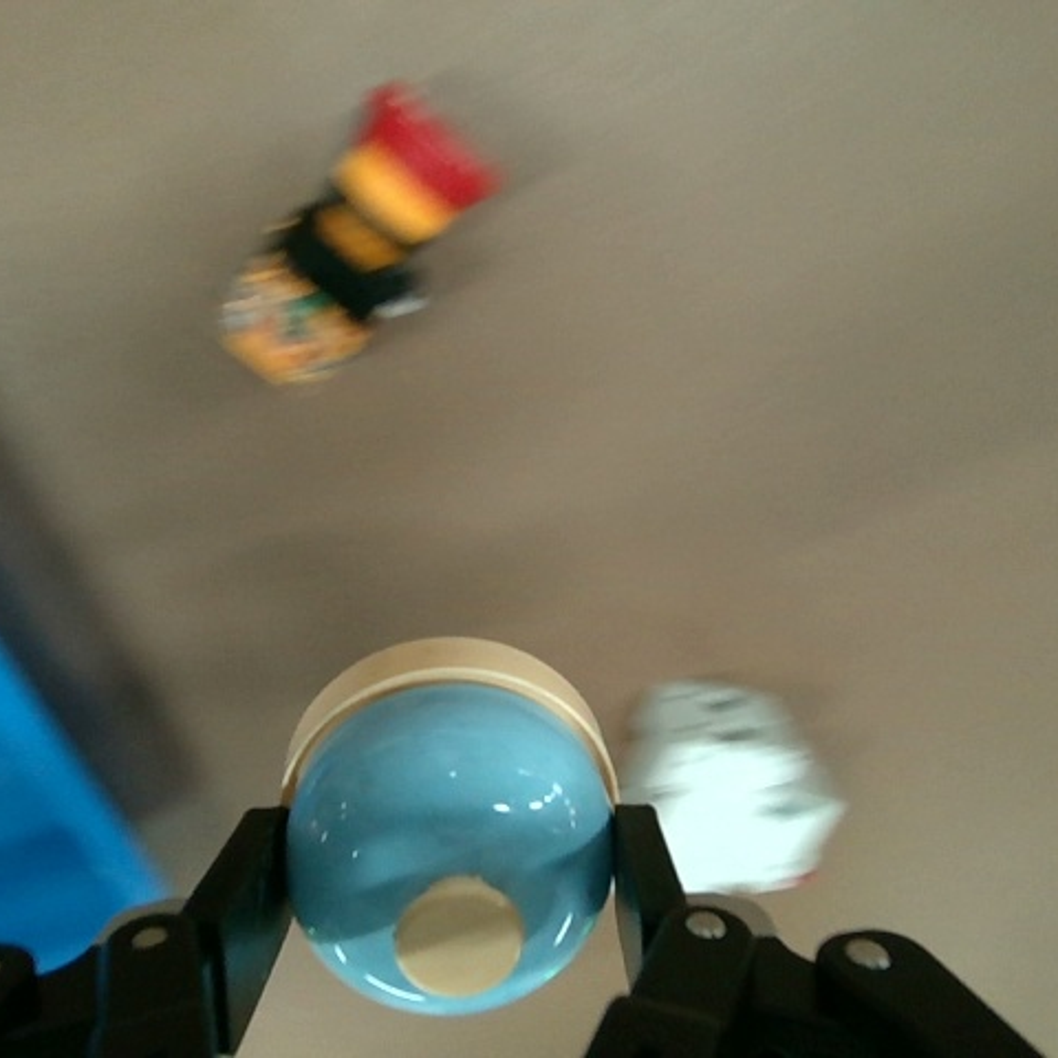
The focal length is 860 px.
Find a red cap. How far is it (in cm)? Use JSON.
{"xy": [400, 122], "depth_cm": 20.4}
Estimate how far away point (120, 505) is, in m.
0.278
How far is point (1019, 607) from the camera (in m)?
0.311
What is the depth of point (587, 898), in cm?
13.7
